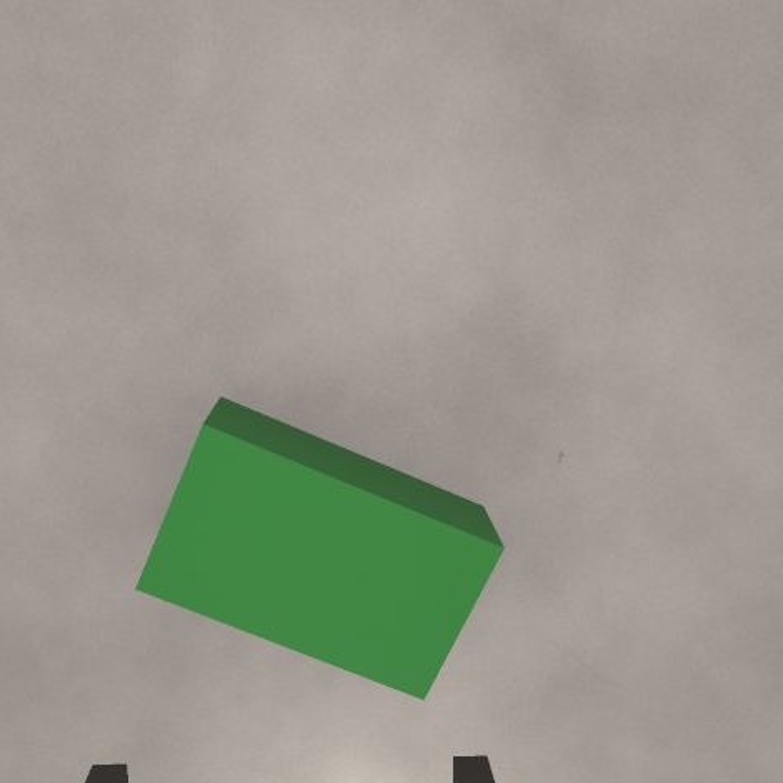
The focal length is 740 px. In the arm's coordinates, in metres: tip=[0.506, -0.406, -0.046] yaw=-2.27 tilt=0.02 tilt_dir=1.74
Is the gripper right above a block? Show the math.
Block: pixel (320, 550)
Going straight down, the gripper lands at: (302, 649)
Error right in the image ≈ 0.006 m
Error up in the image ≈ 0.041 m
Image right, in the arm's axes = (cos(yaw), sin(yaw)) = (cos(-2.27), sin(-2.27)) = (-0.644, -0.765)
Image up, in the arm's axes = (-sin(yaw), cos(yaw)) = (0.765, -0.644)
Move = error right × image right + error up × image up = 0.006 × (-0.644, -0.765) + 0.041 × (0.765, -0.644) = (0.028, -0.031) m
Target = tip + move = (0.506, -0.406) + (0.028, -0.031) = (0.534, -0.437) m
Length of the move = √(0.028² + (-0.031)²) = 0.042 m
Lined up (within 0.02 m)? 0.042 ≥ 0.02, so no
